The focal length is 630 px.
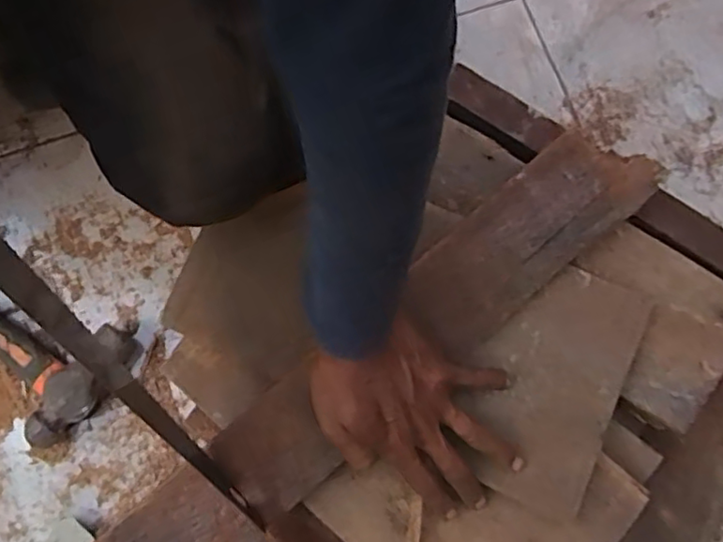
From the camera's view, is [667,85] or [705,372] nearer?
[705,372]

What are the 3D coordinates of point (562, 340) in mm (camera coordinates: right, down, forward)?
(152, 54, 522)

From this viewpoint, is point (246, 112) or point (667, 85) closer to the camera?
point (246, 112)

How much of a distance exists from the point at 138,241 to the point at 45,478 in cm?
22.9

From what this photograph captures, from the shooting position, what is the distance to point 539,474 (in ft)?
1.64

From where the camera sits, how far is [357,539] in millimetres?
488

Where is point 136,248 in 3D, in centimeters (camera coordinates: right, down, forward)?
(-21.6, -2.1, 57.0)

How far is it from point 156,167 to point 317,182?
0.357ft

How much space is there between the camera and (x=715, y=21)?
701 mm

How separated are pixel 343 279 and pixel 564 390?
0.23 metres

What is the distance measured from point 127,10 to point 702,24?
599 mm

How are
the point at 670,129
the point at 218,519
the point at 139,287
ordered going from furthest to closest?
1. the point at 670,129
2. the point at 139,287
3. the point at 218,519

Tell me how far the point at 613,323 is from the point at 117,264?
0.43 m

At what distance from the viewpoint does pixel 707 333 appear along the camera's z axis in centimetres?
55.0

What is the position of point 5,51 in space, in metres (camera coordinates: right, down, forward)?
(-0.338, -0.209, 0.544)

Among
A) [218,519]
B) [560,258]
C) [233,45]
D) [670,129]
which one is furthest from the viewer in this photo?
[670,129]

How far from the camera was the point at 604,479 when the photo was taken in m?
0.52

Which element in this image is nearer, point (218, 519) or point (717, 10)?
point (218, 519)

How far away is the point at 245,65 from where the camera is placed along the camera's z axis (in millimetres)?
373

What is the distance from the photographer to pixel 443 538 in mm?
495

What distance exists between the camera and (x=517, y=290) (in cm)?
49.0

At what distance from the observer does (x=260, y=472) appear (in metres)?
0.46

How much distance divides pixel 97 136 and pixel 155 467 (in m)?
0.30
